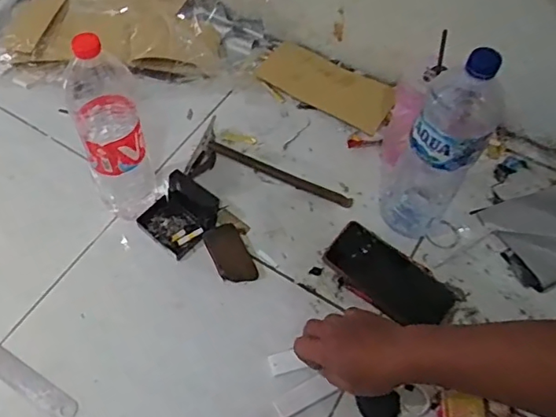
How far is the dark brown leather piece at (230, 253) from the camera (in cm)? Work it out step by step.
Endpoints: (217, 226), (243, 282)
Physical size ≈ 9.0 cm
Size in the image = √((243 - 217)² + (282 - 226)²) = 62 px
Focal length ≈ 540 px
Depth = focal length × physical size / size in the image = 540 × 9.0 / 62 = 78.4 cm
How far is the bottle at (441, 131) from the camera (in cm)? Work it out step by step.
Endpoints: (493, 50), (395, 232)
Physical size ≈ 26.4 cm
Size in the image = √((493 - 395)² + (232 - 50)²) = 207 px
Depth = focal length × physical size / size in the image = 540 × 26.4 / 207 = 68.9 cm
